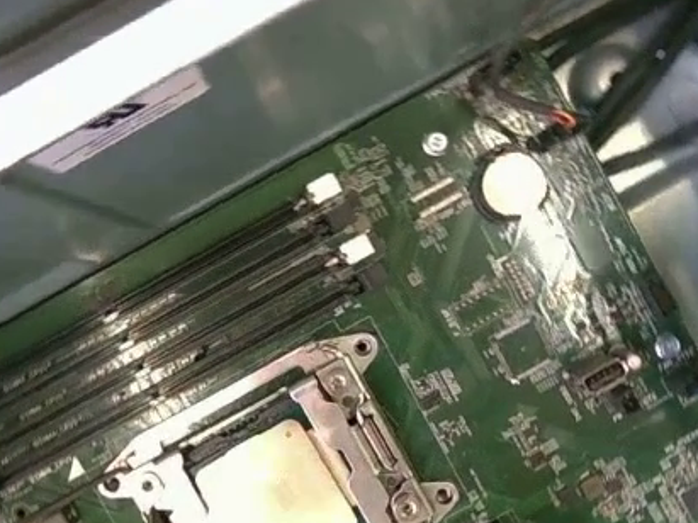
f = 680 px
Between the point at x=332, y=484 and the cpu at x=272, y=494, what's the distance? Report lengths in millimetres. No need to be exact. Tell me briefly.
About 19 mm, straight-line.
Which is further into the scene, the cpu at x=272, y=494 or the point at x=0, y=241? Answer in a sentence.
The more distant is the cpu at x=272, y=494.
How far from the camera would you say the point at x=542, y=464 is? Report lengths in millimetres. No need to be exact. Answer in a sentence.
It's 223 mm away.
